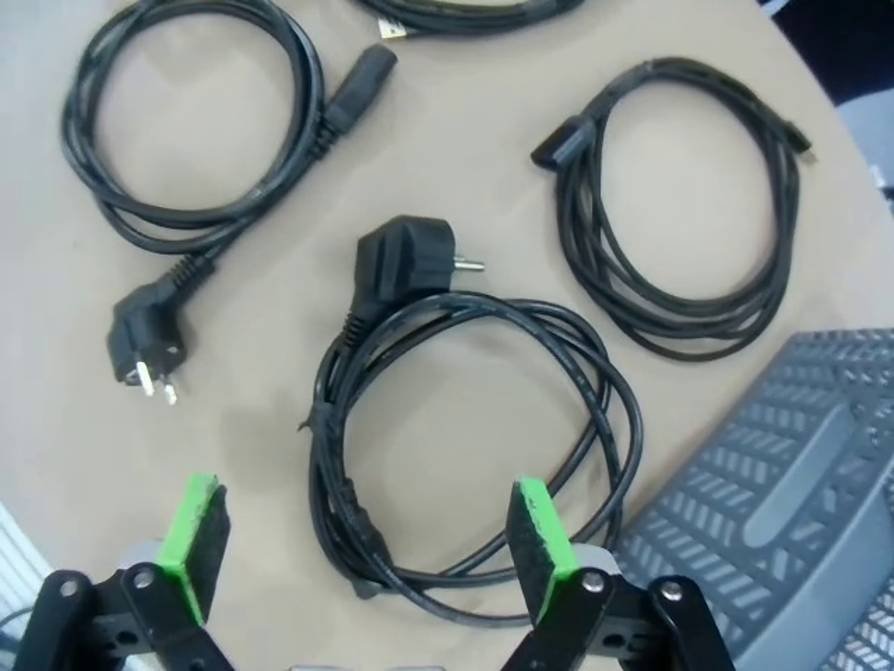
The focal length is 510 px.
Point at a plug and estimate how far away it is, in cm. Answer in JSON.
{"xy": [408, 259], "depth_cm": 20.4}
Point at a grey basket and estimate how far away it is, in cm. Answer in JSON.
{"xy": [777, 516], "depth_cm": 17.0}
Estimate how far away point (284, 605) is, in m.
0.234
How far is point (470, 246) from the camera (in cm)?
23.8
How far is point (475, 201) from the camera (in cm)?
23.8
